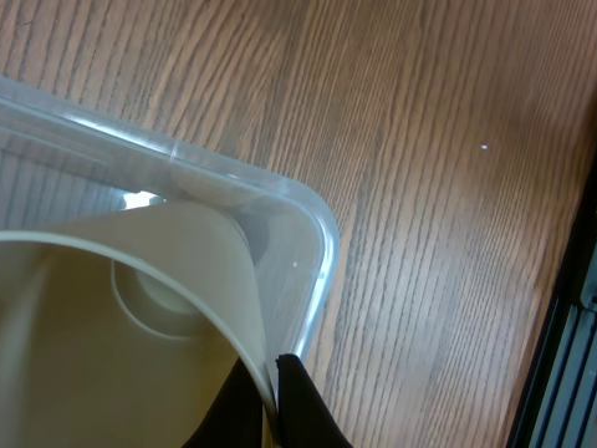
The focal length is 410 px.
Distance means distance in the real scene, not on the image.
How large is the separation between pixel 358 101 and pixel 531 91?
161mm

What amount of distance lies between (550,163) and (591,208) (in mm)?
52

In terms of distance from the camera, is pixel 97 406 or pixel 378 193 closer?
pixel 97 406

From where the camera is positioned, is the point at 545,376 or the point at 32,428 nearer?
the point at 32,428

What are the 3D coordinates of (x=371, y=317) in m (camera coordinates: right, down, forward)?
(0.056, 0.073, 0.320)

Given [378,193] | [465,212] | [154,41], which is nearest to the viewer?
[154,41]

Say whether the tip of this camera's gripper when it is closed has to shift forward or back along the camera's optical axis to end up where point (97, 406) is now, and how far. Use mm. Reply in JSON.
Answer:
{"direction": "forward", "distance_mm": 44}

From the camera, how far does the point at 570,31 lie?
36.5 cm

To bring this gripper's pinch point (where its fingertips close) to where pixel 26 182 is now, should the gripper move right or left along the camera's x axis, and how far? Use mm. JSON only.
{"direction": "left", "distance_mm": 164}

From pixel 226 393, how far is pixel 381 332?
271mm

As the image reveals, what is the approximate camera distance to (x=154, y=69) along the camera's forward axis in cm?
26.4

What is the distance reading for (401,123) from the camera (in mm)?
320

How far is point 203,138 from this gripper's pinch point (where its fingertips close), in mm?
211

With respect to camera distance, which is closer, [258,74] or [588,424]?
[258,74]

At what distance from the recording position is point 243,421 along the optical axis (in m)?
0.062

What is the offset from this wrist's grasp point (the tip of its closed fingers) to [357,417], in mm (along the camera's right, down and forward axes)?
(54, 119, 226)

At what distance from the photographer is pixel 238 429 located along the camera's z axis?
6.0cm

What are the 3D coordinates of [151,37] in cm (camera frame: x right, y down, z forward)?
(-9.8, -12.4, 26.2)

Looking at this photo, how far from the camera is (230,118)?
280 millimetres

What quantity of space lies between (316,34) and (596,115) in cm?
26.9

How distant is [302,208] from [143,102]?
165 millimetres

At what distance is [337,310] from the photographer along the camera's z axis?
31.1cm

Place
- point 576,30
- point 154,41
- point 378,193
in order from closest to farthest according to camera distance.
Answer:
point 154,41 → point 378,193 → point 576,30

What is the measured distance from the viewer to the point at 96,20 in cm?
25.2

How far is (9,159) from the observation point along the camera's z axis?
0.787 feet

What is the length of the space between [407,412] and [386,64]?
10.93 inches

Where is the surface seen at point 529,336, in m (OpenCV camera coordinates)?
(0.202, 0.099, 0.366)
